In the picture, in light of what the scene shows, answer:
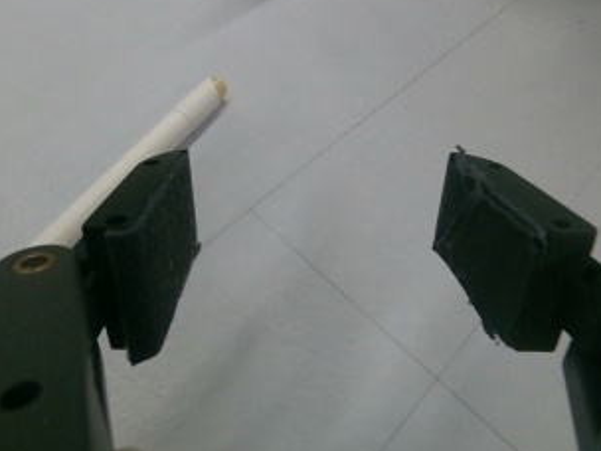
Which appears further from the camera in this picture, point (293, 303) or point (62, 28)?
point (62, 28)

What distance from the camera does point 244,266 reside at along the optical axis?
0.16 meters

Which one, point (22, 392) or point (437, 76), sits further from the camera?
point (437, 76)

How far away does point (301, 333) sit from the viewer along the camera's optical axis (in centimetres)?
15.0

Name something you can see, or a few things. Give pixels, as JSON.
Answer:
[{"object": "white pen", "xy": [157, 143]}]

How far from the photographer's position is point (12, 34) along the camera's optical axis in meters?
0.22

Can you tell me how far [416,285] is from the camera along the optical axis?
0.16 metres

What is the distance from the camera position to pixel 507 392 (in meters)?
0.14

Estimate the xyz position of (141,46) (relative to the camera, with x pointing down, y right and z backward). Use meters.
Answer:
(-0.093, -0.082, -0.219)

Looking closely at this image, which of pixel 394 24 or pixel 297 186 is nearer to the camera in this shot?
pixel 297 186

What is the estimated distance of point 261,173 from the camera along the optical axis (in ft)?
0.60

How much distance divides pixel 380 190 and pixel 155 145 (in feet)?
0.31

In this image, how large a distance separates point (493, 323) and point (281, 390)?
0.08 m

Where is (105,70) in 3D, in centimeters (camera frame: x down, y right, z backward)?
(-7.7, -9.6, -20.8)

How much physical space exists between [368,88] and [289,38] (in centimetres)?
5.3

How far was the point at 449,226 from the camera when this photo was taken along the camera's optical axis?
0.10 m

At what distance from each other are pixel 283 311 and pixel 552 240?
0.10 meters

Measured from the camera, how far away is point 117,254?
74 mm
